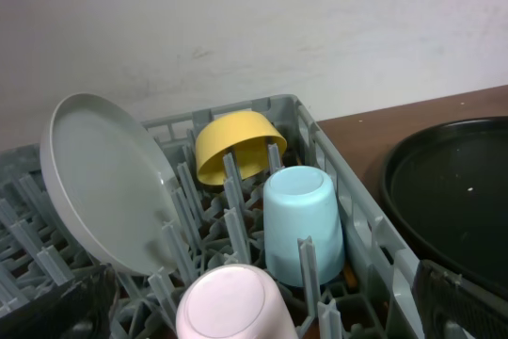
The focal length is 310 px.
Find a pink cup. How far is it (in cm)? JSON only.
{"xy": [234, 301], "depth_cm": 16.5}
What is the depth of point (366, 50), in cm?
57.6
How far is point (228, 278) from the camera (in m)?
0.178
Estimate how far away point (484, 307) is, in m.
0.065
